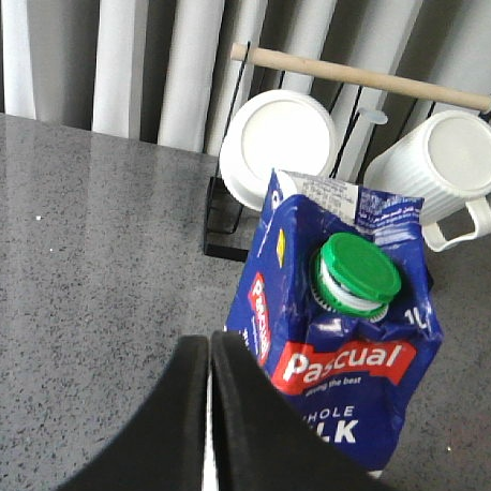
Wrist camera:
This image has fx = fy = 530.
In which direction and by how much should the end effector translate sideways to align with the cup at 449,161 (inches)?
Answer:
right 7.1 inches
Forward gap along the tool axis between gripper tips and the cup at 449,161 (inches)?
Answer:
about 12.1 inches
